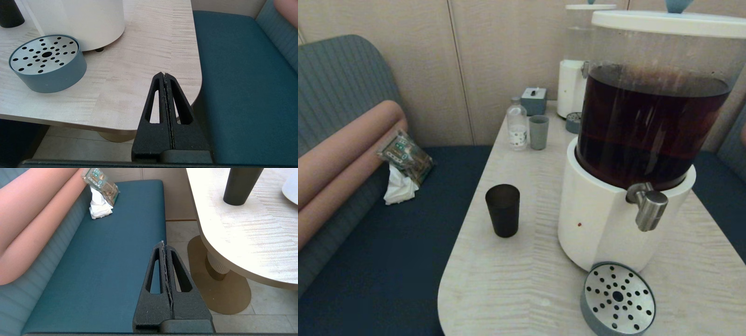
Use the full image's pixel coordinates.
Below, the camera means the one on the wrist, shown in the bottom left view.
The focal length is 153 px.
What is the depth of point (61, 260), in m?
0.691
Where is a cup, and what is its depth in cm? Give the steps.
Pixel: (240, 186)
Edges: (227, 181), (253, 187)
Size in pixels = √((253 − 227)² + (187 − 181)²) = 27 px
Actual size ≈ 6.7 cm
Depth = focal length × actual size / size in pixels = 153 × 6.7 / 27 = 38.0 cm
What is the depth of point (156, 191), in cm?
108.5
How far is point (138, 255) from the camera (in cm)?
68.2
